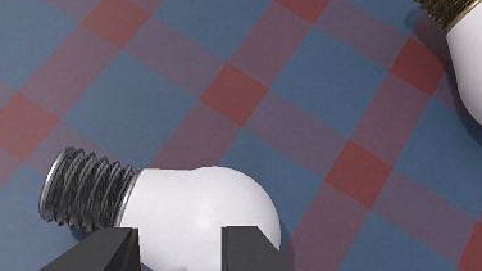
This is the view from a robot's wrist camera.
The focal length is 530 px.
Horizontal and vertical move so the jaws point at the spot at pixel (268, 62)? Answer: 1.2 inches right, 0.9 inches up
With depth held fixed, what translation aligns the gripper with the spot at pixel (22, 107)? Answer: 2.6 inches left, 0.4 inches up
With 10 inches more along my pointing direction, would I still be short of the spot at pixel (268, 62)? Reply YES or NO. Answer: NO
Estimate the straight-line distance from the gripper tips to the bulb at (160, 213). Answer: approx. 1.3 inches
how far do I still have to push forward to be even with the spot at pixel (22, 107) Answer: approx. 3.4 inches
